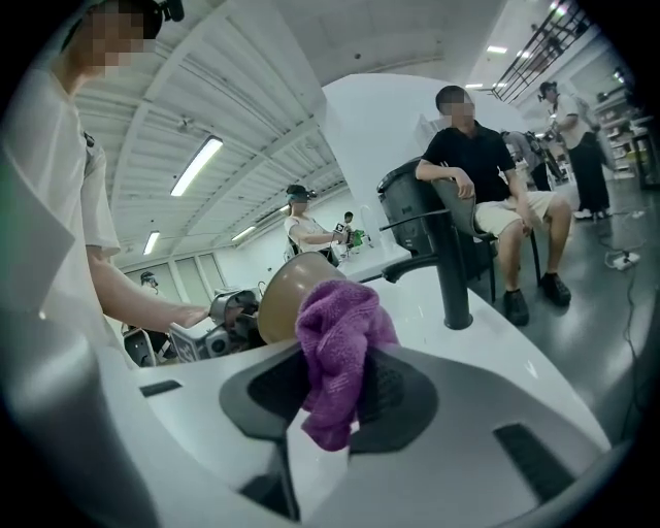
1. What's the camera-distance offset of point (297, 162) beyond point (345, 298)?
2.55 m.
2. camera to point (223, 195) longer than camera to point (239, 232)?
No.
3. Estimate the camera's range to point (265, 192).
3.15 m.
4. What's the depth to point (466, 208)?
0.60 m.
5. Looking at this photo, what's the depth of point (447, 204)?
0.80 m.
